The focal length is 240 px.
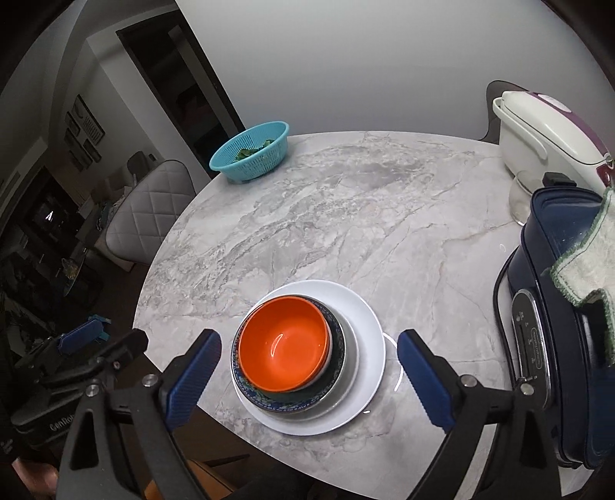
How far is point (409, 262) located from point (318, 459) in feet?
1.03

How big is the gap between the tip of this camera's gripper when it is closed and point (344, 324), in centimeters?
16.9

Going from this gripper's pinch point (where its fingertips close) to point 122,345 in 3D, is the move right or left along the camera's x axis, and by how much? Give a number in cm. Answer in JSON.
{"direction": "left", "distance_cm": 12.5}

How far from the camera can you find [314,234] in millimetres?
437

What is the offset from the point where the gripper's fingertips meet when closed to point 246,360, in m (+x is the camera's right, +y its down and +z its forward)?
(-0.075, 0.074, 0.126)

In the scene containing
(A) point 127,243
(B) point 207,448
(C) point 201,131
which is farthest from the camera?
(C) point 201,131

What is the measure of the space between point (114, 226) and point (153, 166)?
5.458 feet

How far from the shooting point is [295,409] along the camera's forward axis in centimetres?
22.1

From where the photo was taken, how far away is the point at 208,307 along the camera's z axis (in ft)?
1.38

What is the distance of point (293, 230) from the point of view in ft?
1.51

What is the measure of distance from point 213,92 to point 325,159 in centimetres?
288.9

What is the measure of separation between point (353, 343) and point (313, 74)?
1.11 metres

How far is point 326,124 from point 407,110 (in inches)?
16.58

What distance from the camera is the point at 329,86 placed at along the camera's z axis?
2.769 feet

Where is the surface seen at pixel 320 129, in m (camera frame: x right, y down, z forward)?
(0.060, -0.720, 1.081)

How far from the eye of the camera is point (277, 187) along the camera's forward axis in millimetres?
566

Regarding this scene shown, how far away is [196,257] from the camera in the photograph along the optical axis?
1.701 ft

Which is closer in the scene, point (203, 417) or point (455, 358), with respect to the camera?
point (455, 358)

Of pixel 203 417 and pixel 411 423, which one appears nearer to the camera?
pixel 411 423

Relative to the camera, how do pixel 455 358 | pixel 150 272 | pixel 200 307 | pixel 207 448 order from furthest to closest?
pixel 207 448, pixel 150 272, pixel 200 307, pixel 455 358

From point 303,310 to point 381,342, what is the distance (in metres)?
0.10

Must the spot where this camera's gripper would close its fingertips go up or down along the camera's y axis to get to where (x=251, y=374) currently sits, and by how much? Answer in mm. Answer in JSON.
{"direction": "down", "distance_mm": 85}

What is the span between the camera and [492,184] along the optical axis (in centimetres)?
36.7

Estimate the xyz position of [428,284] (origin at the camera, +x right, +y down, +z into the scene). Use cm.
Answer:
(17.7, 2.6, 31.5)

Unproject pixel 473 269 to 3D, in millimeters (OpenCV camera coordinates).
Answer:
(255, 4, 300)

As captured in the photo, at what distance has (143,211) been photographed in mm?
755

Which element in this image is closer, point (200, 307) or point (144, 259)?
point (200, 307)
